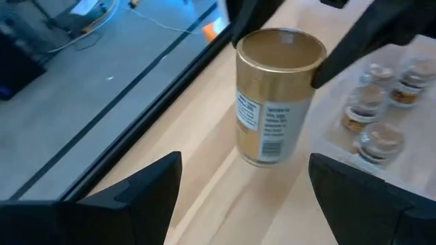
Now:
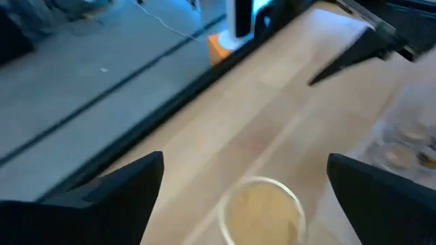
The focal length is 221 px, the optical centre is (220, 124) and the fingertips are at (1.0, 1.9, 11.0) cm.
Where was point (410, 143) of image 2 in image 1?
[383, 81]
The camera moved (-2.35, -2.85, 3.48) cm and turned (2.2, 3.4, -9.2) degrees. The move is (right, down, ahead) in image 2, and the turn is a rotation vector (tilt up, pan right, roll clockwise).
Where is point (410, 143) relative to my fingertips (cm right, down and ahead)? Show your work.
In image 1: (383, 81)
Lens distortion: small
With the camera's turn undone = (383, 81) rotated by (-2.2, -3.4, 9.2) degrees = (367, 116)
Shift in x = 367 − 410 = -43 px
Pixels from centre = 367 − 220 = 147 px
Depth = (focal length × move right − pixels from centre × move ahead) ÷ shift = (221 × (-2.35) − 147 × 3.48) ÷ (-43) = (-519.35 − 511.56) ÷ (-43) = -1030.91 ÷ (-43) = 24.0 cm
Right of the camera ≈ 21.0 cm
Down from the camera ≈ 2.1 cm
From the fingertips = (right, down, depth) − fingertips = (21.0, 2.1, 24.0) − (1.0, 1.9, 11.0) = (20.0, 0.2, 13.0) cm
Between the fingers? no
